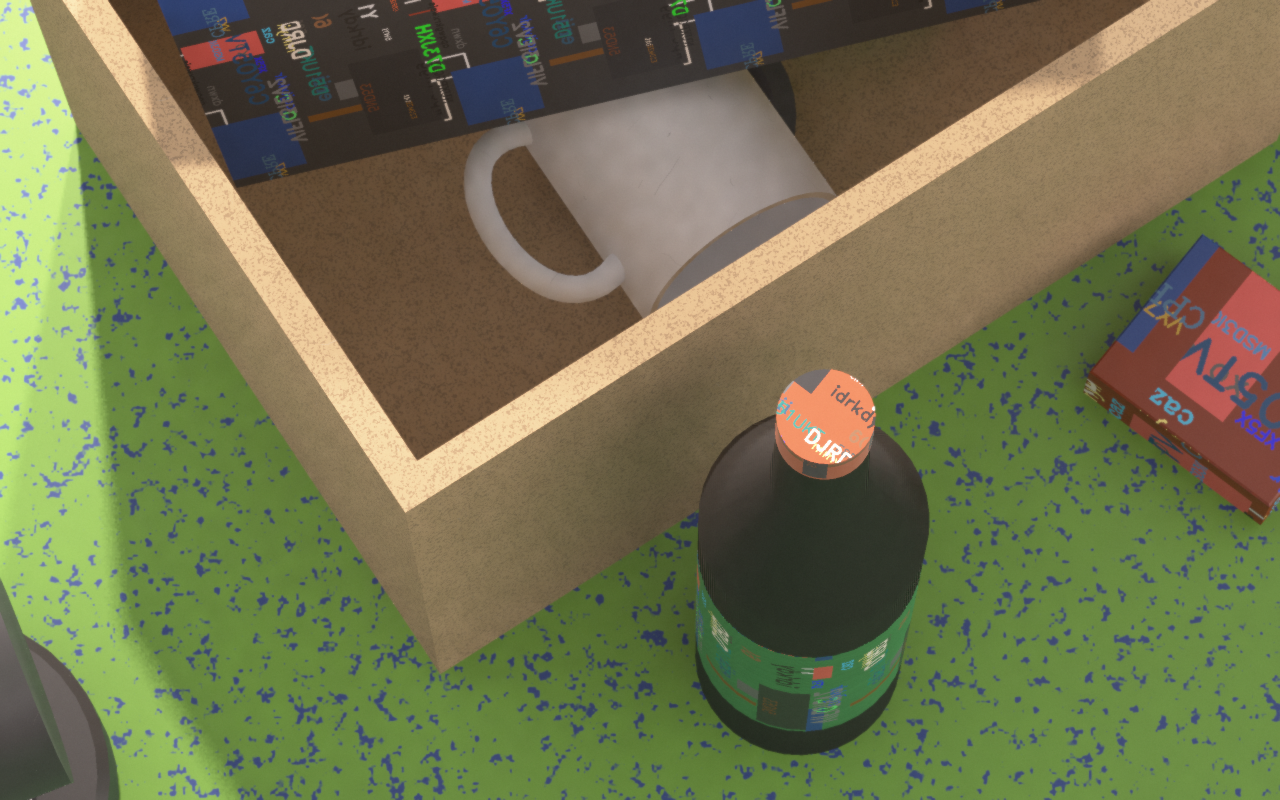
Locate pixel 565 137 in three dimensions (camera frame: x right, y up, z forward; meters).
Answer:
(-0.027, 0.094, 1.553)

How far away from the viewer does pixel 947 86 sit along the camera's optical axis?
1659 millimetres

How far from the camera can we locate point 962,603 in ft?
5.253

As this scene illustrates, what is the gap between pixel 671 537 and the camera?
160.9 centimetres

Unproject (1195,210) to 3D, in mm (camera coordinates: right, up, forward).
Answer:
(212, 72, 1646)

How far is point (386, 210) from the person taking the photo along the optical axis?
1.645 metres

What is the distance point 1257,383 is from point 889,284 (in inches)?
6.97

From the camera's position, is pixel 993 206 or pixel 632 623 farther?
pixel 632 623

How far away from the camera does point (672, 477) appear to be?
1549 millimetres

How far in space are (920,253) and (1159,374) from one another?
15.3cm

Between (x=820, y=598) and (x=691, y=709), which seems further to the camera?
(x=691, y=709)

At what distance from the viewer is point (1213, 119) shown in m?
1.568

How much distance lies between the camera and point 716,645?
58.78 inches

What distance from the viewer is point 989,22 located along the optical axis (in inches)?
65.60

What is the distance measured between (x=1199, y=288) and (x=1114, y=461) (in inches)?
2.83

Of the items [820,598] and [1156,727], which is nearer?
[820,598]

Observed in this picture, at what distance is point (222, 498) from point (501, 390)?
112 millimetres
